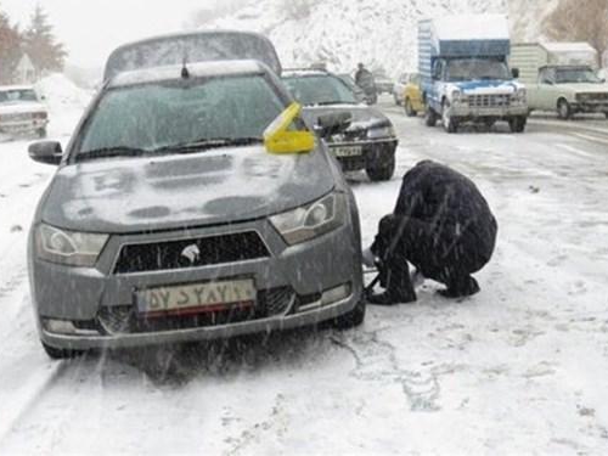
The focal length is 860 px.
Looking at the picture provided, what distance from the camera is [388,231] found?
5346 mm

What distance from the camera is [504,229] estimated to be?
7900 millimetres

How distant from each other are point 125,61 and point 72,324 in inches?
319

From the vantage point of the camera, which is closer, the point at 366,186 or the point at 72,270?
the point at 72,270

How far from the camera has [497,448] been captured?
135 inches

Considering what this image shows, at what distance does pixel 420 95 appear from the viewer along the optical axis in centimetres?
2714

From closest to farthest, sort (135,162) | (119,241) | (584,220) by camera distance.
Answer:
(119,241), (135,162), (584,220)

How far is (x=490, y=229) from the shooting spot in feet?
17.7

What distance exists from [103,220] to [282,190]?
2.97 ft

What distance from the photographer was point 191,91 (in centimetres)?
576

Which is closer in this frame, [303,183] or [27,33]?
[303,183]

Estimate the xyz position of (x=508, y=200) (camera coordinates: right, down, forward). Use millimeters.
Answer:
(2278, -311, 9613)

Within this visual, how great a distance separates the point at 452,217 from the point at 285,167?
1.17 meters

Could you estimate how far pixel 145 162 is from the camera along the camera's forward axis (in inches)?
198

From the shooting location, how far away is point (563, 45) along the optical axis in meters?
33.3

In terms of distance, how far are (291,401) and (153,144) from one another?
2.04 m

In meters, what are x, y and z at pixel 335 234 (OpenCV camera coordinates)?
(0.16, 0.03, 4.42)

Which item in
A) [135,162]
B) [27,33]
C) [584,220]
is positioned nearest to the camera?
[135,162]

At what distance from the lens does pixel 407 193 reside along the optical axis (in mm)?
5370

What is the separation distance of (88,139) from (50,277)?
143 centimetres

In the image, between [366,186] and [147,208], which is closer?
[147,208]

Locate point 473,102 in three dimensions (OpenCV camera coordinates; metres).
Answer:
(3.87, -2.86, 19.74)

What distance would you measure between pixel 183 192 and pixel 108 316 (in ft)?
2.39
